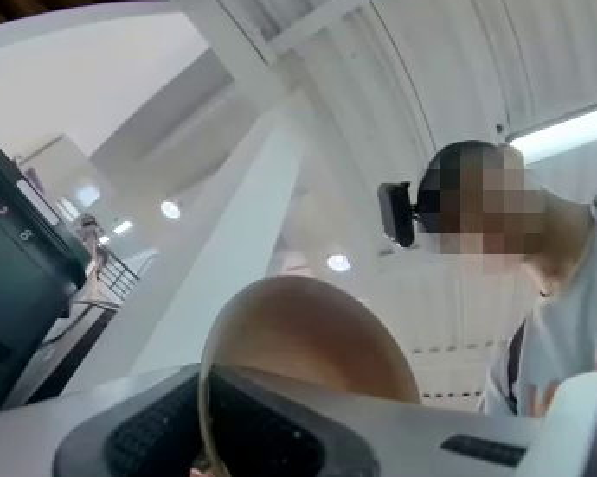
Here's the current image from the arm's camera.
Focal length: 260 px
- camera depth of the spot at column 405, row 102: 1.64 m.
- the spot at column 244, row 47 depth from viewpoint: 1.29 m.
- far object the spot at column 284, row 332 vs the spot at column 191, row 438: The spot at column 284, row 332.
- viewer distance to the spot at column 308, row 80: 1.64 m.
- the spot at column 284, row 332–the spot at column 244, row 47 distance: 1.63 m.
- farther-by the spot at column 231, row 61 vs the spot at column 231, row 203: 0.67 m.
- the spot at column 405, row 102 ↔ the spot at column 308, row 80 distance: 0.64 m.
